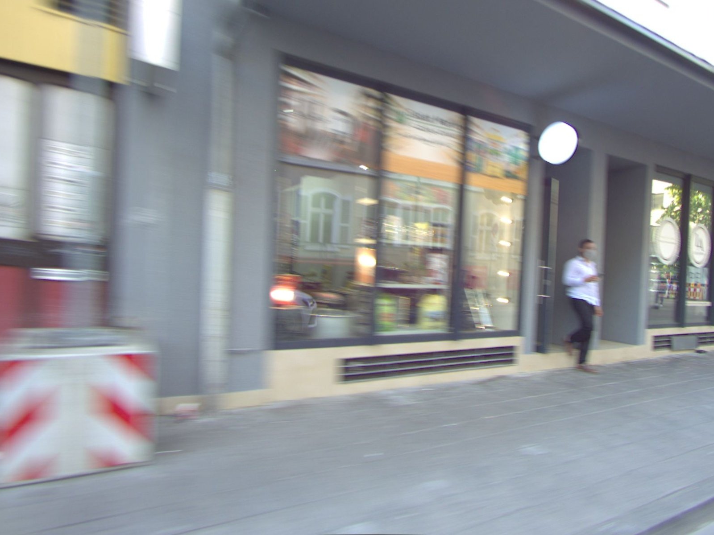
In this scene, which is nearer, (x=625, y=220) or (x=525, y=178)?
(x=525, y=178)

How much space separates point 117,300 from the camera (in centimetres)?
360

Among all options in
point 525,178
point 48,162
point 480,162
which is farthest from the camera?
point 525,178

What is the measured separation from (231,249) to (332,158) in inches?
53.9

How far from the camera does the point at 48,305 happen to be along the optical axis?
3.54 m

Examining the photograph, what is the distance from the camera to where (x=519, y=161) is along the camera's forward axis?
18.8 ft

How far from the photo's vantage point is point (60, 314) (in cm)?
357

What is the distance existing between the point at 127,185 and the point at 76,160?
38 cm

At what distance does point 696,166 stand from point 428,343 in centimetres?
674

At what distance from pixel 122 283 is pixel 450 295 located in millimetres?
3439

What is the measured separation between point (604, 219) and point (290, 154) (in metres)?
6.01

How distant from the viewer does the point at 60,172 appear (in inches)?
140

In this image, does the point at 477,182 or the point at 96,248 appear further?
the point at 477,182

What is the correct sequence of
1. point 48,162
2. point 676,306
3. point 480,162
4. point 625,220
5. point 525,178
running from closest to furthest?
point 48,162 → point 480,162 → point 525,178 → point 625,220 → point 676,306

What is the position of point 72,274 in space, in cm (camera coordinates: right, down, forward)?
(-188, 4, 299)

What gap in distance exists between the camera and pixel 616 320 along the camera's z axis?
7.34m

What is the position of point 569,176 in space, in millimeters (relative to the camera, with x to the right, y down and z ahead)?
(3280, -1346, 6658)

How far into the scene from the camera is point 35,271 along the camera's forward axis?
3.48 m

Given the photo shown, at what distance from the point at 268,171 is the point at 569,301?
4521mm

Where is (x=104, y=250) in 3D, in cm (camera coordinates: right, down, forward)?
(-207, -13, 370)

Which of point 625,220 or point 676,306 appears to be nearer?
point 625,220

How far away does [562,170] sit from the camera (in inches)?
266

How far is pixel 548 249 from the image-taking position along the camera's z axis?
6243mm
